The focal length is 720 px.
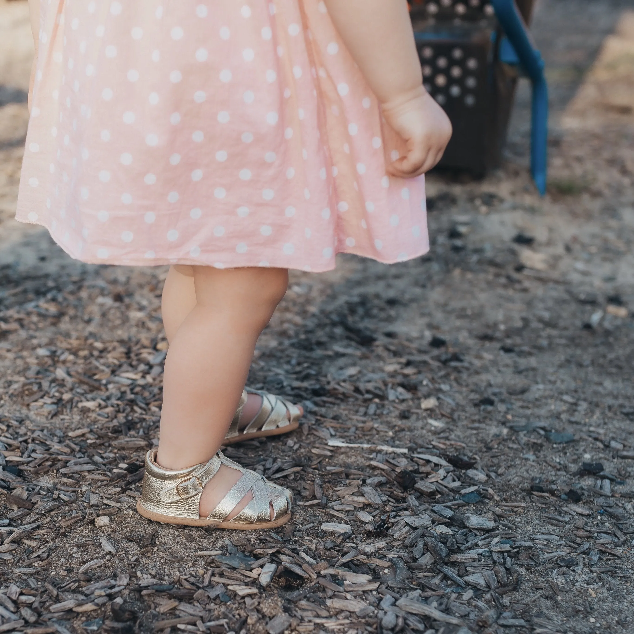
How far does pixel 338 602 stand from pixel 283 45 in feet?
2.93

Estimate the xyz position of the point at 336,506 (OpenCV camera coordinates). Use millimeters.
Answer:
(40, 383, 1455)

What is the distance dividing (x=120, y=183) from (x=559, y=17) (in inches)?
326

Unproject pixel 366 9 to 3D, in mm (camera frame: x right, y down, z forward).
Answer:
(72, -446, 1046)

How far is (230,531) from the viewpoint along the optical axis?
1.36 meters

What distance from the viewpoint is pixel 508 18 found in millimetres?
2957

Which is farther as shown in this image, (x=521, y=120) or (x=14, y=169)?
(x=521, y=120)

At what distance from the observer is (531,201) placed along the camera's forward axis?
11.4 feet

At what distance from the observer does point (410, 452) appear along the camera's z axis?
1671mm

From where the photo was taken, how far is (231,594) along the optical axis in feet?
3.95

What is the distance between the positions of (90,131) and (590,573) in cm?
115

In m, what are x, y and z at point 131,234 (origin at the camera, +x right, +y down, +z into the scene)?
(-0.28, -0.13, 1.10)

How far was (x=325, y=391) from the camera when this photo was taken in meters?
1.94

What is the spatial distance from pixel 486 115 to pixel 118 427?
2.38 metres

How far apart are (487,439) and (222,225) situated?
3.18 feet

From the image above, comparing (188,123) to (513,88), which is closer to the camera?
(188,123)

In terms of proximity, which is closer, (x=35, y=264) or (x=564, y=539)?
(x=564, y=539)

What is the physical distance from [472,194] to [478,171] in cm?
15

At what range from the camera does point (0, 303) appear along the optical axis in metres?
2.29

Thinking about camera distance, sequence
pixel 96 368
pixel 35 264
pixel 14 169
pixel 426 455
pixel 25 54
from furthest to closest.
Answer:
pixel 25 54, pixel 14 169, pixel 35 264, pixel 96 368, pixel 426 455

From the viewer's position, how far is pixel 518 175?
12.1ft

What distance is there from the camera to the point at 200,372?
3.95 ft

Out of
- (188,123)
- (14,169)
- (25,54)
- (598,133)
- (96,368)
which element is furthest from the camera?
(25,54)
